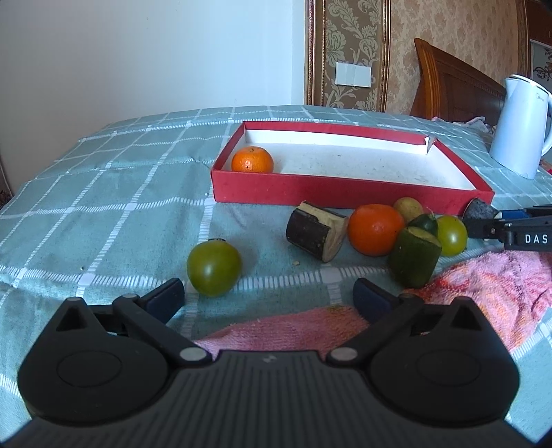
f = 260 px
The green tomato near (214, 269) — depth?
Options: 9.0 centimeters | 14.0 centimeters
Answer: 14.0 centimeters
Pick the farther one: the spot at pixel (136, 222) or the spot at pixel (146, 46).
Options: the spot at pixel (146, 46) | the spot at pixel (136, 222)
Answer: the spot at pixel (146, 46)
Need to know the nearer one: the spot at pixel (271, 244) or the spot at pixel (449, 124).
Options: the spot at pixel (271, 244) | the spot at pixel (449, 124)
Answer: the spot at pixel (271, 244)
which is nearer, the spot at pixel (416, 240) or the spot at pixel (225, 219)
Options: the spot at pixel (225, 219) | the spot at pixel (416, 240)
Answer: the spot at pixel (416, 240)
how far away is the spot at pixel (309, 179) from the camera in this shot
Options: 12.4 centimeters | 21.6 centimeters | 7.1 centimeters
Answer: 21.6 centimeters
